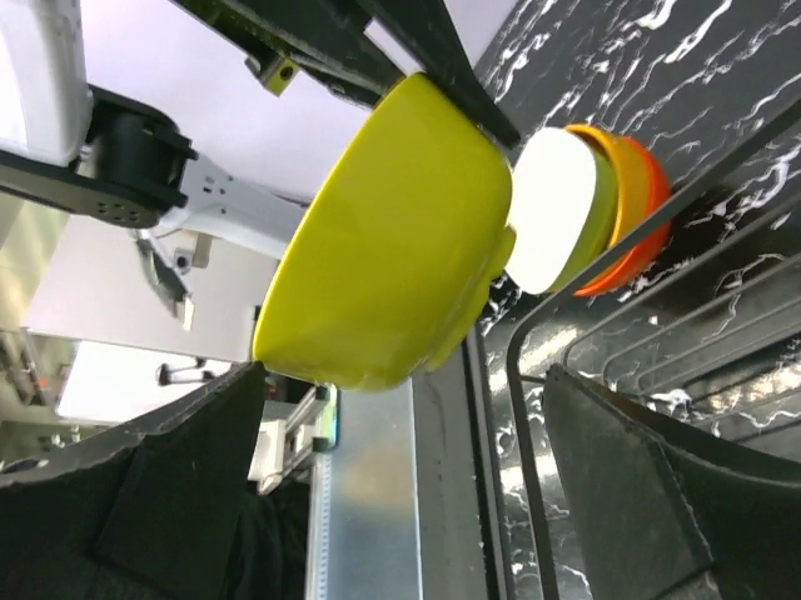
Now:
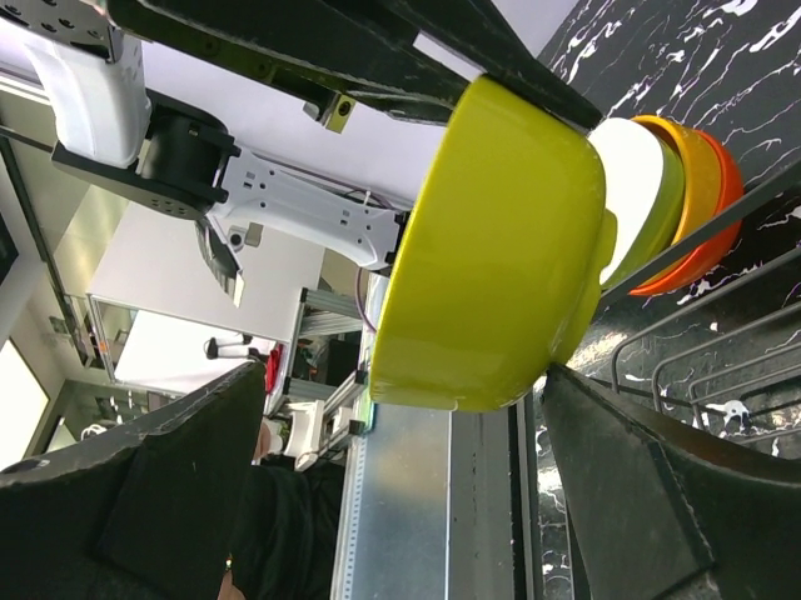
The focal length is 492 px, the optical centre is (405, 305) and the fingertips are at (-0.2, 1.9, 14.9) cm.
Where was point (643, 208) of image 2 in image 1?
[581, 213]
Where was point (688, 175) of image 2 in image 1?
[620, 180]
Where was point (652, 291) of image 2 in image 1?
[596, 291]
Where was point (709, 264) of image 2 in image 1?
[645, 261]
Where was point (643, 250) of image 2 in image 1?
[584, 252]
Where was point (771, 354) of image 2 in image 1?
[706, 343]
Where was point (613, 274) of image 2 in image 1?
[558, 277]
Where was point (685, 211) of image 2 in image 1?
[619, 214]
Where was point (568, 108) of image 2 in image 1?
[488, 120]
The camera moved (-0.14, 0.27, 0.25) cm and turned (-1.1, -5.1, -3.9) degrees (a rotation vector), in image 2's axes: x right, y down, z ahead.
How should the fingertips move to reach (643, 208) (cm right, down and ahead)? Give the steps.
Same point in image 1: (581, 213)
Lens distortion: small
With the camera's turn undone = (581, 213) rotated by (1.1, 5.1, 3.9) degrees = (639, 214)
Shift in y = 214 − 208 = 6 px, too small to triangulate
Estimated depth ≈ 27.0 cm
Right of the camera ≈ 13.2 cm
Down from the camera ≈ -5.4 cm
Offset = (right, down, depth) − fingertips = (13.2, -5.4, 27.0) − (-0.2, 1.9, 14.9) = (13.4, -7.3, 12.1) cm
Is that point where the fingertips would close? no
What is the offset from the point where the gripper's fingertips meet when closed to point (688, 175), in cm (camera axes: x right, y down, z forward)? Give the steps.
Same point in image 1: (620, 180)
Lens distortion: small
With the camera's turn undone = (620, 180) rotated by (1.1, 5.1, 3.9) degrees = (685, 181)
Shift in y = 181 − 175 = 6 px, too small to triangulate
Estimated depth ≈ 26.8 cm
Right of the camera ≈ 15.6 cm
Down from the camera ≈ -7.2 cm
Offset = (right, down, depth) − fingertips = (15.6, -7.2, 26.8) − (-0.2, 1.9, 14.9) = (15.8, -9.1, 11.9) cm
Is that point where the fingertips would close? no
